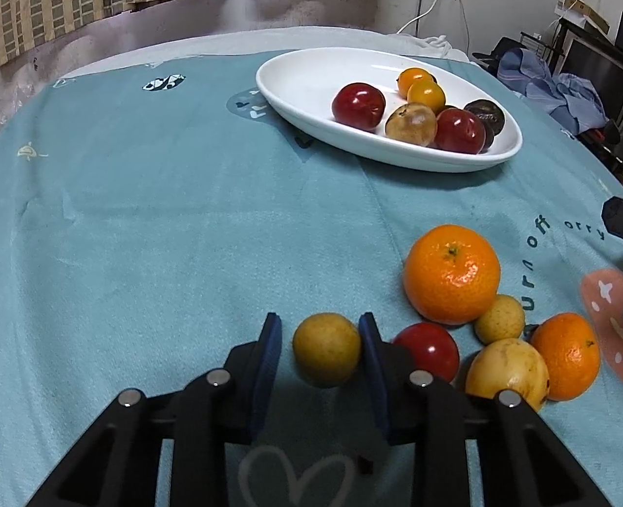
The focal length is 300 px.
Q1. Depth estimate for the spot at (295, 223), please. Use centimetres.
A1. 16.3 centimetres or so.

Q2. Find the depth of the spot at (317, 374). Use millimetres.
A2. Depth: 102 millimetres.

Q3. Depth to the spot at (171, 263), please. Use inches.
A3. Roughly 5.6 inches from the viewpoint.

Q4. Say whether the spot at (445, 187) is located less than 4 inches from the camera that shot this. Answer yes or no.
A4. No

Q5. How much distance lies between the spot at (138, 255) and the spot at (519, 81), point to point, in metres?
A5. They're about 1.193 metres apart.

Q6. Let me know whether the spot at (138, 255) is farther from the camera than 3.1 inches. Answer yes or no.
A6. Yes

